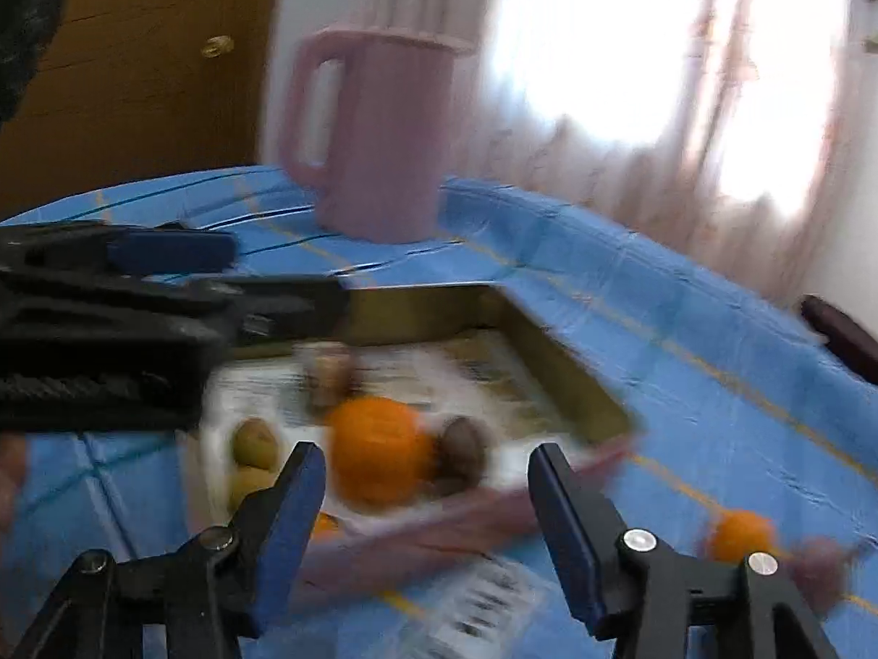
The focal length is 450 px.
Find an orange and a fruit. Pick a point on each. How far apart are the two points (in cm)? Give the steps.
Orange: pixel (381, 457), depth ≈ 17.2 cm
Fruit: pixel (252, 444), depth ≈ 17.2 cm
Offset across the image ≈ 5.5 cm
Depth offset = 17.2 − 17.2 = 0.0 cm
Total distance = √(offset across the image² + depth offset²) = √(5.5² + 0.0²) = 5.5 cm
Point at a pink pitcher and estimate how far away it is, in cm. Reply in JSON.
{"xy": [376, 182], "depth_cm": 41.2}
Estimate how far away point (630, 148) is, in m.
1.170
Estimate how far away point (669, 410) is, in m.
0.279
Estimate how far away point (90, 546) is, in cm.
12.9
